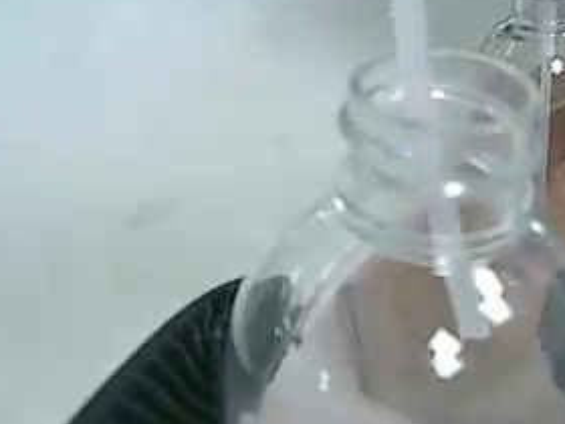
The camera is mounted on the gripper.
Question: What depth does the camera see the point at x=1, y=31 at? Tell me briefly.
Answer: 604 millimeters, roughly.

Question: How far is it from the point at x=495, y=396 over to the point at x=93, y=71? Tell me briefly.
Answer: Around 466 millimeters, point to point.

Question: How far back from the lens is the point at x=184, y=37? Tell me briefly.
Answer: Maybe 567 millimeters.

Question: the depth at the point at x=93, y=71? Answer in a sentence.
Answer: It's roughly 546 millimeters from the lens.

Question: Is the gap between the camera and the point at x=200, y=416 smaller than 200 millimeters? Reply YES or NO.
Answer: YES

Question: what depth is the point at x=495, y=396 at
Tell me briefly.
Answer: Looks like 110 millimeters.

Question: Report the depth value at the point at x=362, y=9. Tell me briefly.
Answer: Approximately 571 millimeters.

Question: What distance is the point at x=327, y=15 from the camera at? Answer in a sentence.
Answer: That's 570 millimeters.

